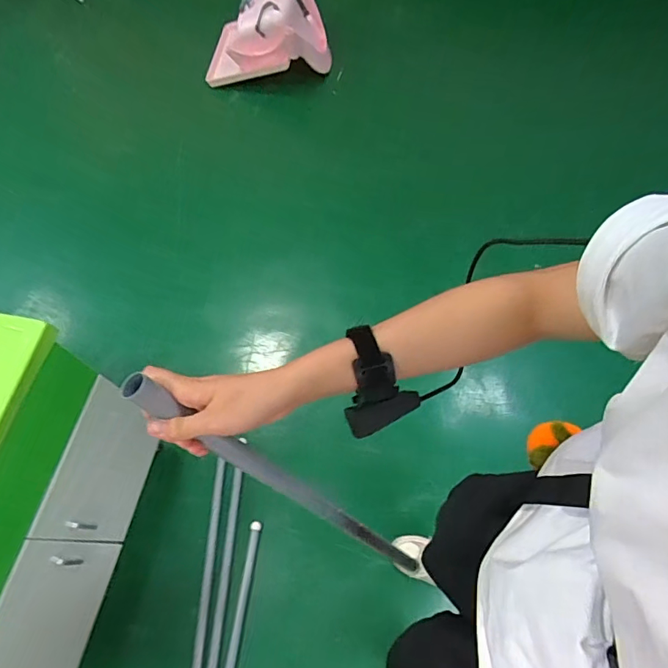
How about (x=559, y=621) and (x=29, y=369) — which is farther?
(x=29, y=369)

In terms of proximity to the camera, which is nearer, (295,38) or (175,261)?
(175,261)

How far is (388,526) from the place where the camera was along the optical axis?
1360 millimetres

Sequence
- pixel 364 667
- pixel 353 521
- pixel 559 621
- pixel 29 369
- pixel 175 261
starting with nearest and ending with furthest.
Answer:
pixel 559 621 < pixel 353 521 < pixel 29 369 < pixel 364 667 < pixel 175 261

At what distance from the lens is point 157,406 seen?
39.6cm

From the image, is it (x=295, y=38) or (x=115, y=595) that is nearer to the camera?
(x=115, y=595)

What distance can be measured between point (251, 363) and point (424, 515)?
0.75m

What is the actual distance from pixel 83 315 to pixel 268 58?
1.60m

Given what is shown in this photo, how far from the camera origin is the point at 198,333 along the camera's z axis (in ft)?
5.78

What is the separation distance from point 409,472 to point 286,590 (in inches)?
19.05

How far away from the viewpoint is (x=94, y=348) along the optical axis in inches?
62.90

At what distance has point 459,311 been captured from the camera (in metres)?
0.42

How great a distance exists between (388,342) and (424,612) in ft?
3.93

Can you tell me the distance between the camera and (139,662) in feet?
4.26

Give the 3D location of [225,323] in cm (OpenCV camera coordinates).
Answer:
(-43.2, -4.0, 186.7)

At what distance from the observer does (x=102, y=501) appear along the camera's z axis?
129.4 centimetres

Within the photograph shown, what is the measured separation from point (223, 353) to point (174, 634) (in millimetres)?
895

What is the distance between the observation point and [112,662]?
127.0 centimetres

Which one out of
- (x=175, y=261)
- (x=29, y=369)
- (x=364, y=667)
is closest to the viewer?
(x=29, y=369)

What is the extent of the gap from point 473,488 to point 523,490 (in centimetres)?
11.1

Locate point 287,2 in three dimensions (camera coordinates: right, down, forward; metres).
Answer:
(-0.229, -1.629, 2.298)

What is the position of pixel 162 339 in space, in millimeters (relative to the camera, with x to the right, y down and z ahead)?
(-644, 22, 1761)

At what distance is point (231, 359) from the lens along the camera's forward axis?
1710mm
